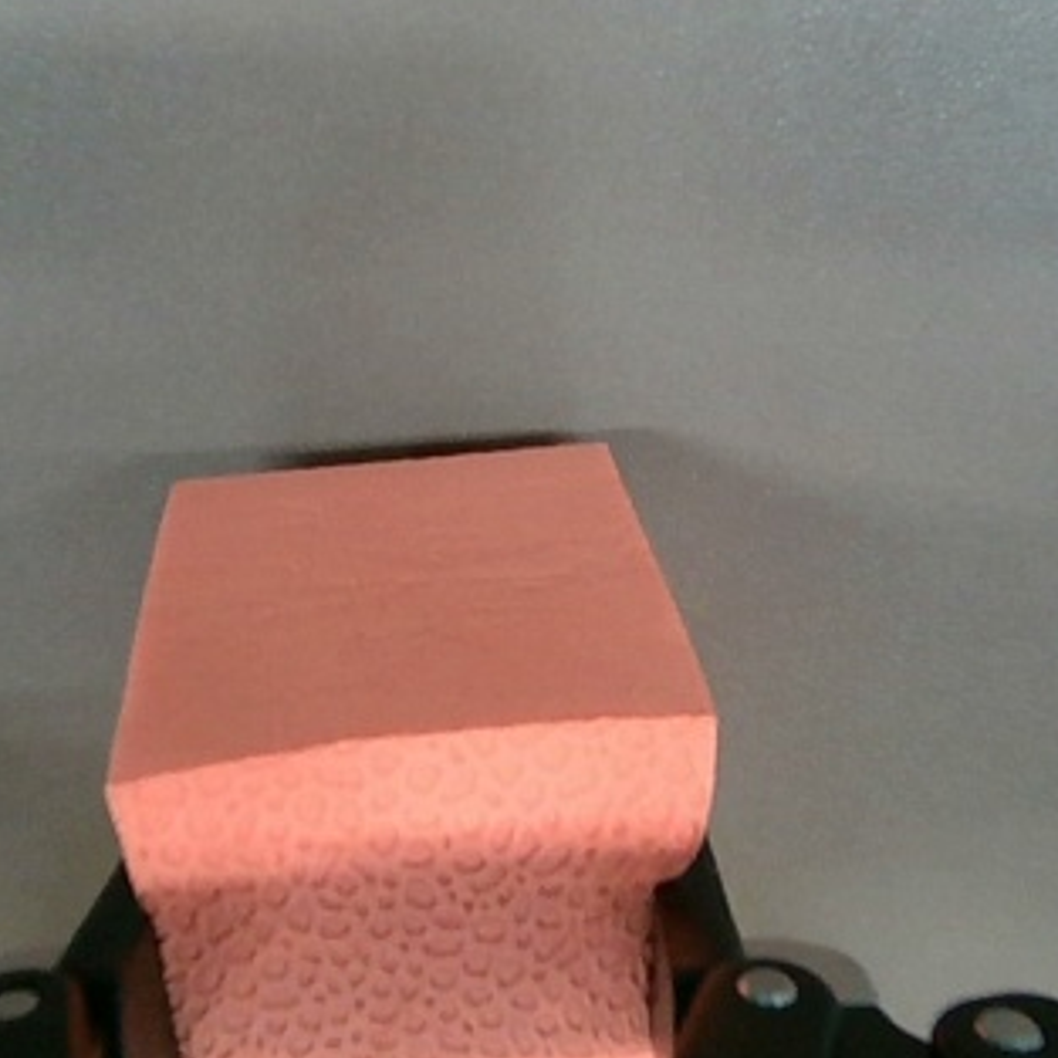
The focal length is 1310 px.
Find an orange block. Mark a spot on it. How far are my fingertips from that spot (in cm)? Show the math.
Where the fingertips would meet: at (422, 870), depth ≈ 16.4 cm
Orange block: at (414, 758), depth ≈ 12.7 cm
Forward = object depth − fingertip depth = 12.7 − 16.4 = -3.7 cm
Right of the fingertips ≈ 0.2 cm
Down from the fingertips ≈ -2.4 cm
Total distance = √(forward² + right² + down²) = √((-3.7)² + 0.2² + (-2.4)²) = 4.4 cm
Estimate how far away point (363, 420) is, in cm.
19.2
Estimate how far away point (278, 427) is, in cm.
19.3
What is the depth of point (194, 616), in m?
0.149
